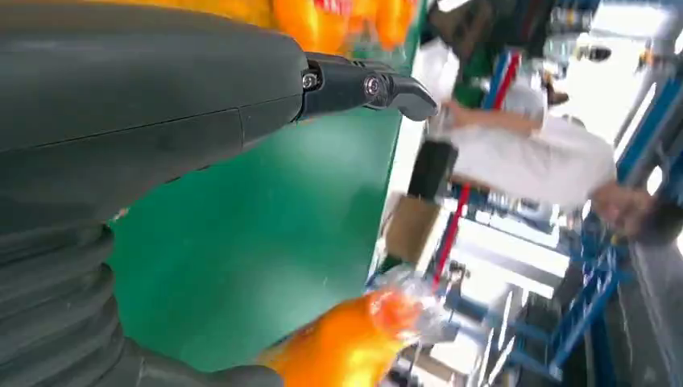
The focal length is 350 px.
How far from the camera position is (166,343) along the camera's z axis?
1.292ft

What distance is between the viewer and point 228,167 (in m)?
0.394

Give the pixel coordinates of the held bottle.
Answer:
(355, 339)
